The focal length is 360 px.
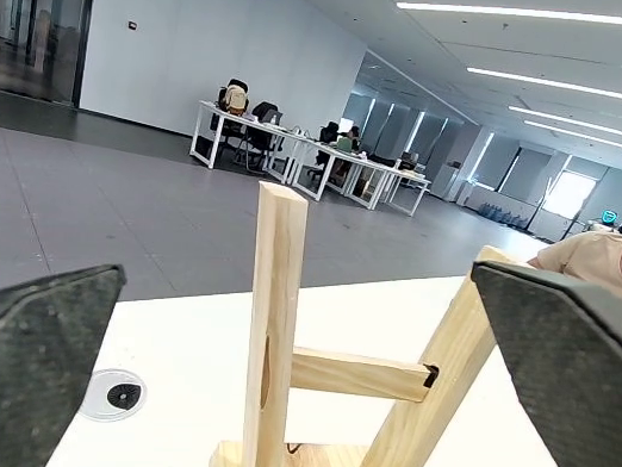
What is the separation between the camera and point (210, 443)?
29.2 centimetres

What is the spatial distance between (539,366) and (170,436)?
1.010ft

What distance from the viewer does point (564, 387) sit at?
0.059 meters

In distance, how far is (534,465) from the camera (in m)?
0.399

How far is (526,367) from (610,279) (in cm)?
137.4

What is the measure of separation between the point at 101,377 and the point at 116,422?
0.177 feet

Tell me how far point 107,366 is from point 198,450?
124mm

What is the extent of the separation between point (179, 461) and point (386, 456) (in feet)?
0.524

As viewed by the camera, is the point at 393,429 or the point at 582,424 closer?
the point at 582,424

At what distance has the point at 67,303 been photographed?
0.073 m

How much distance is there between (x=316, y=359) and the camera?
20.7cm

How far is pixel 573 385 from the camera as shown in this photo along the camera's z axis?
0.058m

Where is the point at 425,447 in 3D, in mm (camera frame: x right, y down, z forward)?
(77, 143, 228)

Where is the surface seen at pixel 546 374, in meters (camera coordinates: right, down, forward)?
(0.044, 0.026, 0.064)

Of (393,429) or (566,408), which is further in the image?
(393,429)

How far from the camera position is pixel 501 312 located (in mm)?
80

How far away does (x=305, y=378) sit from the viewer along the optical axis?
0.677 ft

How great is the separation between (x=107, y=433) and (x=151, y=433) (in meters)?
0.032

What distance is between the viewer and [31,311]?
0.064 m

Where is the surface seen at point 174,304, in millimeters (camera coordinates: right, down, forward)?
(-174, 91, 461)
